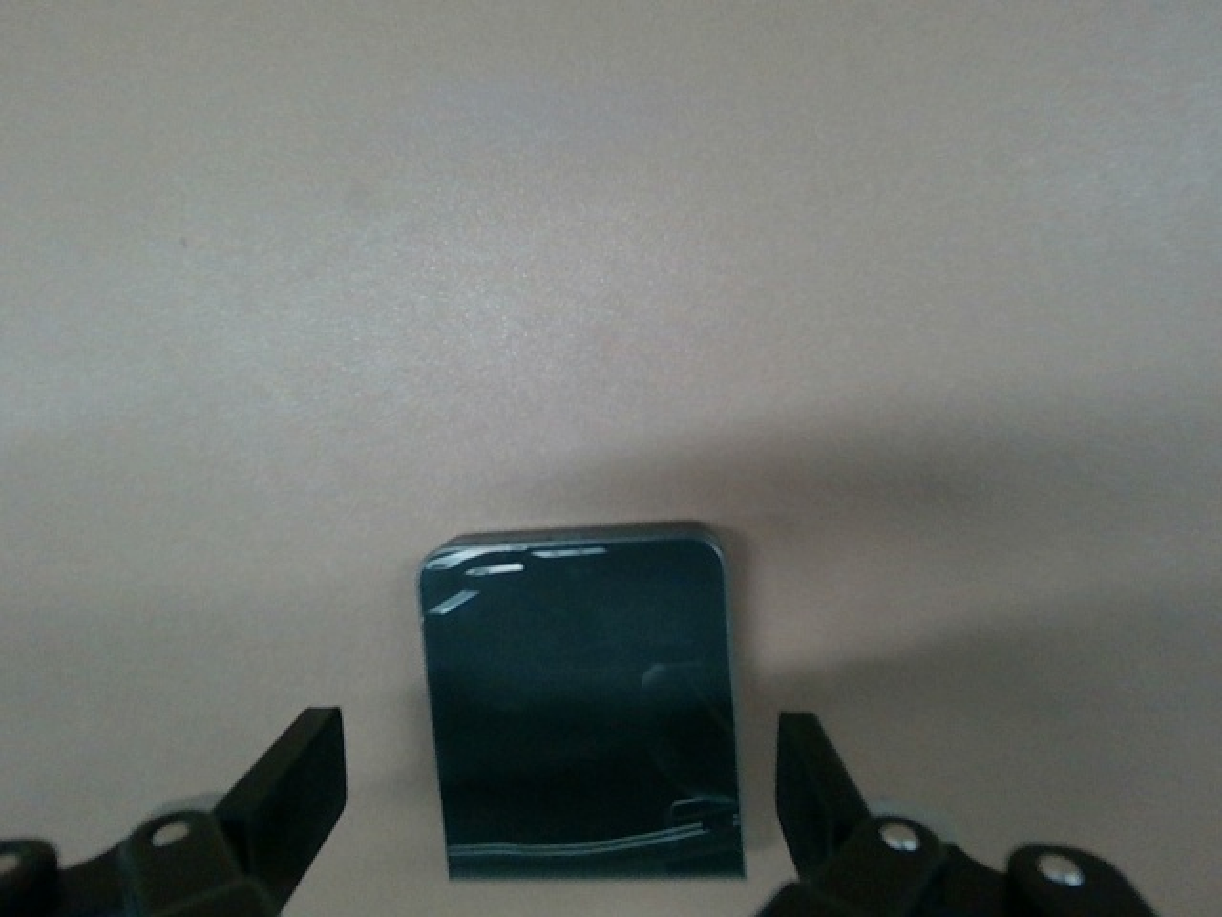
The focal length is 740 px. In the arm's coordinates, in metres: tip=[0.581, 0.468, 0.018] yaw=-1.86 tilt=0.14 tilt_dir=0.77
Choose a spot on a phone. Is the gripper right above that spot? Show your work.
Phone: at (579, 644)
Spot straight below the gripper: (575, 711)
Error right in the image ≈ 0.001 m
Error up in the image ≈ 0.017 m
Image right, in the arm's axes = (cos(yaw), sin(yaw)) = (cos(-1.86), sin(-1.86)) = (-0.285, -0.958)
Image up, in the arm's axes = (-sin(yaw), cos(yaw)) = (0.958, -0.285)
Move = error right · image right + error up · image up = 0.001 · (-0.285, -0.958) + 0.017 · (0.958, -0.285) = (0.016, -0.006) m
Goal = tip + move = (0.581, 0.468) + (0.016, -0.006) = (0.597, 0.462) m
Distance to move = √(0.016² + (-0.006)²) = 0.017 m
Lined up (within 0.02 m)? 0.017 < 0.02, so yes
